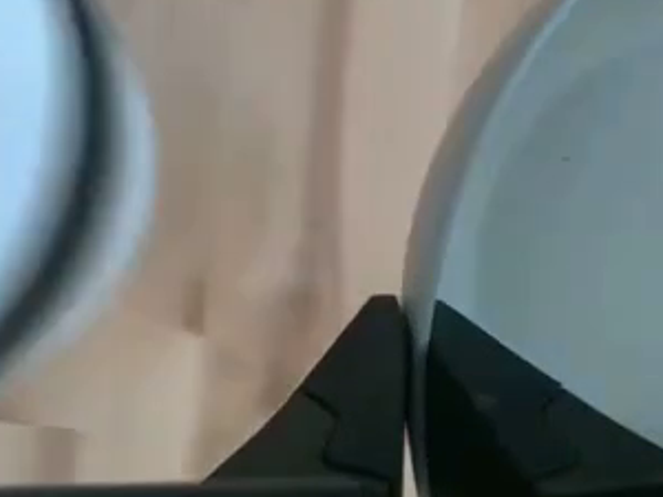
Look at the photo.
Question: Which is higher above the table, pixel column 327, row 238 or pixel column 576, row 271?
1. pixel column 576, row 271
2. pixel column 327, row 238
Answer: 1. pixel column 576, row 271

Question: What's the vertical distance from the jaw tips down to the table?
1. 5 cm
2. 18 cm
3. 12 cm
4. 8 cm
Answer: 2. 18 cm

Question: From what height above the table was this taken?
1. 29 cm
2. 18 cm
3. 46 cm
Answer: 1. 29 cm

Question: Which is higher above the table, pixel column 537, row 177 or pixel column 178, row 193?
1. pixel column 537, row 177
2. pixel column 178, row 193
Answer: 1. pixel column 537, row 177

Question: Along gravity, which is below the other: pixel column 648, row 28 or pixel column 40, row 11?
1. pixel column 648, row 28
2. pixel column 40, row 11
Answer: 2. pixel column 40, row 11

